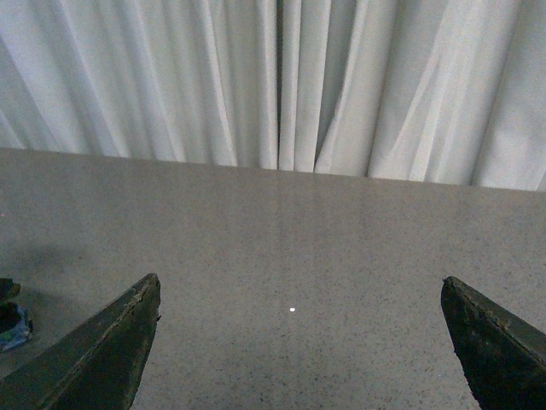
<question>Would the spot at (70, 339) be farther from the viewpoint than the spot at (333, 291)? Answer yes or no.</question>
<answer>No</answer>
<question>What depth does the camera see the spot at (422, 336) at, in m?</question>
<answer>Approx. 0.350 meters</answer>
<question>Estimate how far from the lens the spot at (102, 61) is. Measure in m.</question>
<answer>Approx. 0.670 meters</answer>
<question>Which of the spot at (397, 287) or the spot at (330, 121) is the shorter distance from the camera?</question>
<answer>The spot at (397, 287)</answer>
